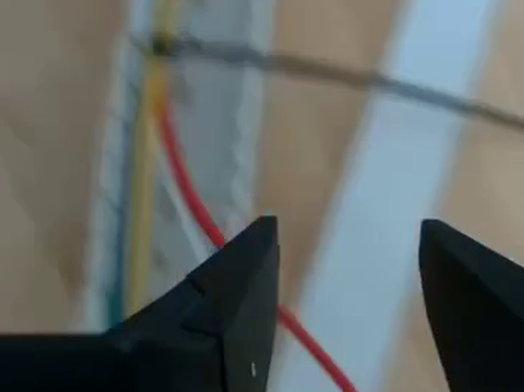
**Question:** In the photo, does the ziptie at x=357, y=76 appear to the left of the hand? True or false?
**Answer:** false

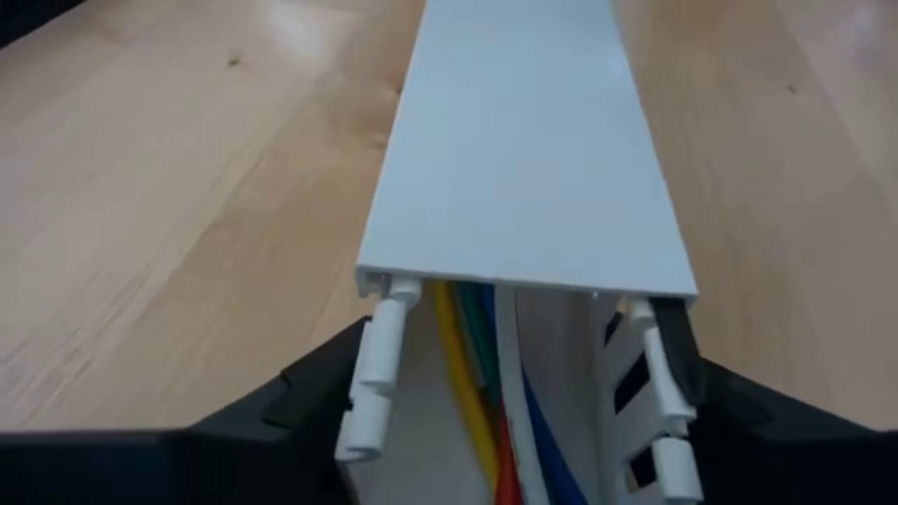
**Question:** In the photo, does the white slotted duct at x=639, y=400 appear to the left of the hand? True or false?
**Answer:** false

